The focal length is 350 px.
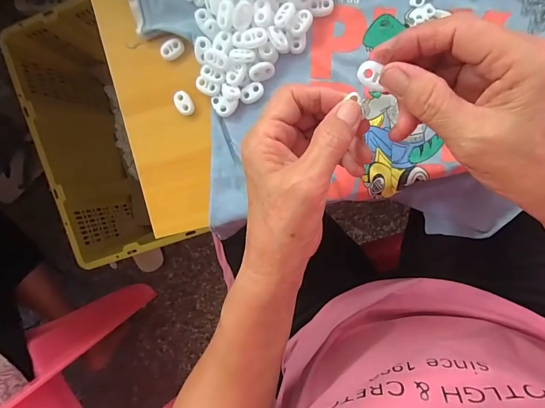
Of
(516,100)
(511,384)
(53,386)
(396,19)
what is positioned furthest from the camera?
(53,386)

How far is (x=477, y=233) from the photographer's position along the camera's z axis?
1.146ft

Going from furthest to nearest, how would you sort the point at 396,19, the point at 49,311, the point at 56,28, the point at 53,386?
1. the point at 49,311
2. the point at 56,28
3. the point at 53,386
4. the point at 396,19

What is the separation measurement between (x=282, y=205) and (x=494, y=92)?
5.10 inches

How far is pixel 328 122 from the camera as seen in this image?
0.210 metres

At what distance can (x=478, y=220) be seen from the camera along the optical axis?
342 mm

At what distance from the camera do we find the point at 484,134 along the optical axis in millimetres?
172

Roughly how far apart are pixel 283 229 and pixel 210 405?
0.553 feet

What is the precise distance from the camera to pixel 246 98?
0.312 meters

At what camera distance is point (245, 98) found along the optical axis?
1.024 feet

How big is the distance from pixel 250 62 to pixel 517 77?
20.8 centimetres

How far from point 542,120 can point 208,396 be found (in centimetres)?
29.2

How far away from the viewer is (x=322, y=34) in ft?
0.981

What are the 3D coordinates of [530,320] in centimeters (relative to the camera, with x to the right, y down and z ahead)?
(25.8, 11.6, 32.8)

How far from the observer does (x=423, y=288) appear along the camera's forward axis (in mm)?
360

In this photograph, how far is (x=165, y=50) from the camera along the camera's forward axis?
1.053 ft

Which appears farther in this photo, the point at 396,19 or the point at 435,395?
the point at 396,19

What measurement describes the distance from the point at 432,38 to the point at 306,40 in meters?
0.147

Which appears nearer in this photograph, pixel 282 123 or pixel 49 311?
pixel 282 123

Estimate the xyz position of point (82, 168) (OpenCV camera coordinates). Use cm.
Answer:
(-38.5, -7.2, 73.5)

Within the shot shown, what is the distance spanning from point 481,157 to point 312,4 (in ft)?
0.663

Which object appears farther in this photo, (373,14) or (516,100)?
(373,14)

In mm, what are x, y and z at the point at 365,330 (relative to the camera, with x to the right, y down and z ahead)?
(90, 122, 326)
